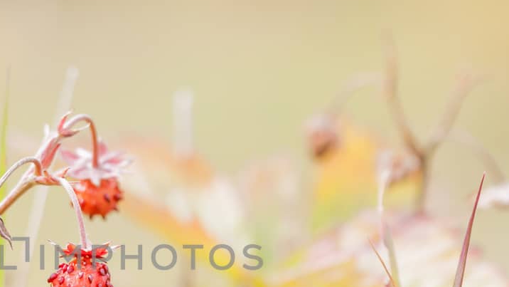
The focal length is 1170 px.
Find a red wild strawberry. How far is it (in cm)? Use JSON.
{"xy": [96, 179], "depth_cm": 20.9}
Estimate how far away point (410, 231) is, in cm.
27.5
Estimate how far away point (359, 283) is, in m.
0.282
